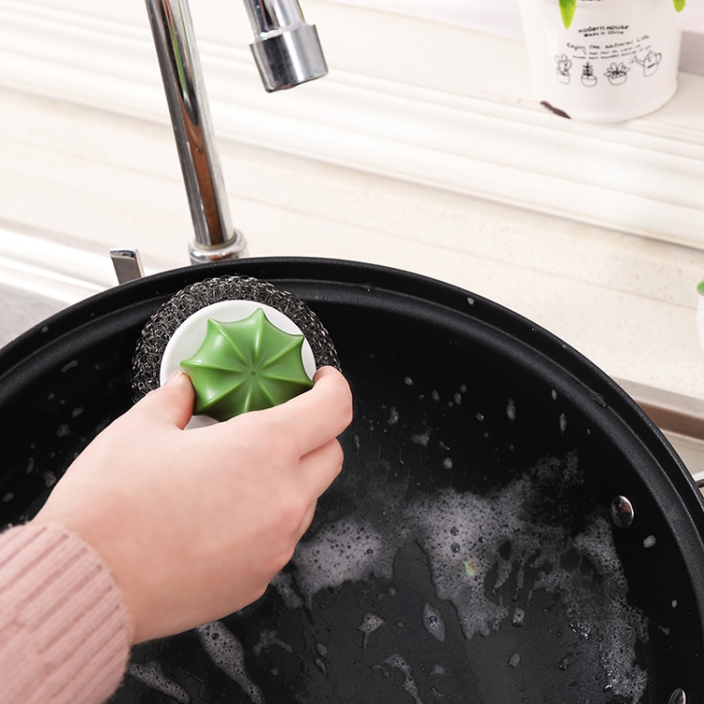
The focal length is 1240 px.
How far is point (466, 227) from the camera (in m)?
0.662
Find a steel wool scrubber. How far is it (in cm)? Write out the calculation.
Location: (234, 345)
Edge pixels: (136, 347), (331, 344)
Size in pixels = sqrt((331 - 136)**2 + (347 - 344)**2) = 195 px
Actual size ~ 7.8 cm
Distance = focal length * actual size / size in pixels = 1240 * 7.8 / 195 = 49.6 cm
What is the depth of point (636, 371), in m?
0.579
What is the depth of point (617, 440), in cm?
49.4
